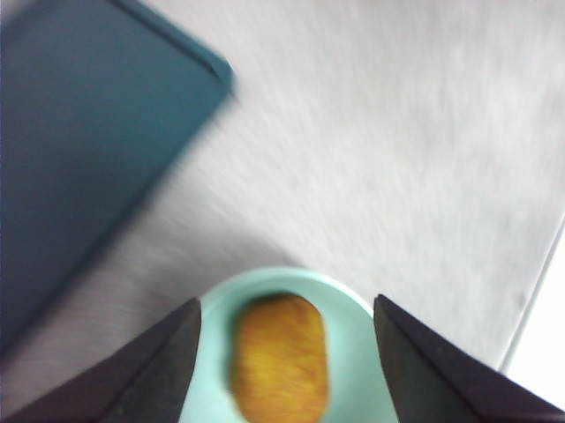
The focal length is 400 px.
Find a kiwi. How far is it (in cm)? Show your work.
Location: (281, 357)
Edges: (232, 358), (327, 358)
Span in the image = 327 - 232 = 95 px
Actual span ≈ 5.1 cm
Depth = focal length × actual span / span in the image = 400 × 5.1 / 95 = 21.5 cm
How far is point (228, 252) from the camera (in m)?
0.271
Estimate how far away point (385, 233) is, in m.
0.293
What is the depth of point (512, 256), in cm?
30.3
